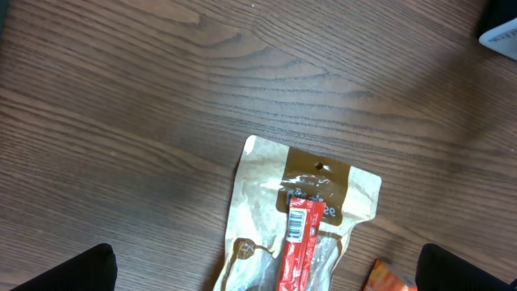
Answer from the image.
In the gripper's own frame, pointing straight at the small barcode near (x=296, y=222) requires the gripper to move down.
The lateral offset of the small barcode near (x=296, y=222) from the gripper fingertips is 0.03 m to the right.
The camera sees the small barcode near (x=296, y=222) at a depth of 0.26 m.
